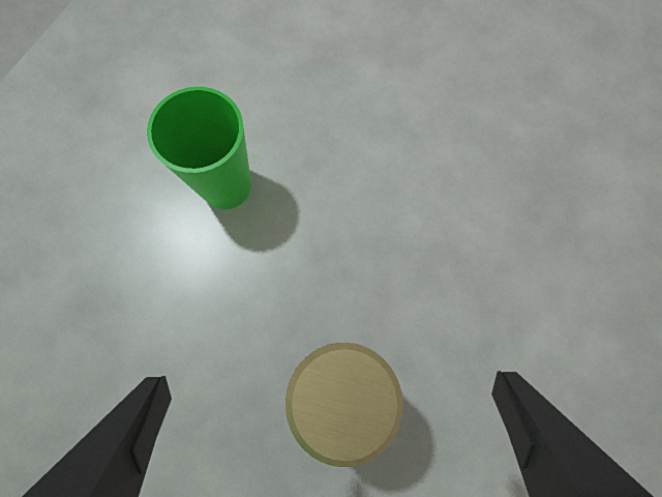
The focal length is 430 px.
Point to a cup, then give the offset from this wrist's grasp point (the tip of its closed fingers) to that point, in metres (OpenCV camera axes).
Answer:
[202, 142], offset (-0.108, -0.133, 0.221)

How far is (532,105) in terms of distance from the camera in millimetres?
427

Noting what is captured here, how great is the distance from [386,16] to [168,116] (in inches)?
10.44

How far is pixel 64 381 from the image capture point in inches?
13.86

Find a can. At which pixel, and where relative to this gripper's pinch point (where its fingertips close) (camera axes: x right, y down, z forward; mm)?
(343, 404), offset (7, 42, 98)

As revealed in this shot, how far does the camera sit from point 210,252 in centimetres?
38.2

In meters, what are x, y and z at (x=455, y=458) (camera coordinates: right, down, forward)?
(0.100, 0.168, 0.345)

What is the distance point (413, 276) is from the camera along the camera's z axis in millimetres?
381

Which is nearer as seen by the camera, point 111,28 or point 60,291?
point 60,291

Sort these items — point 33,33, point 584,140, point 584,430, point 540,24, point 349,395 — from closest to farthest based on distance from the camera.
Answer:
point 349,395 < point 584,430 < point 584,140 < point 540,24 < point 33,33

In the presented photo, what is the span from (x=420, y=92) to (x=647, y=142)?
225 mm

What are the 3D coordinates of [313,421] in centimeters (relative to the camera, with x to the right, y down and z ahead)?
(-0.9, 9.4, 23.5)

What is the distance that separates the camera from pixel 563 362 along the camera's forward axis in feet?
1.201

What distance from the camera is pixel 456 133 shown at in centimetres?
41.7

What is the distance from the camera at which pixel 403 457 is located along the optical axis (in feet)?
1.131

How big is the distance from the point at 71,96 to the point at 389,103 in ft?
1.007

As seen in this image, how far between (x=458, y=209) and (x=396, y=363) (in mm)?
151

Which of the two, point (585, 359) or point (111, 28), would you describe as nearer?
point (585, 359)

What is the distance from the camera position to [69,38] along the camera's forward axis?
432 millimetres
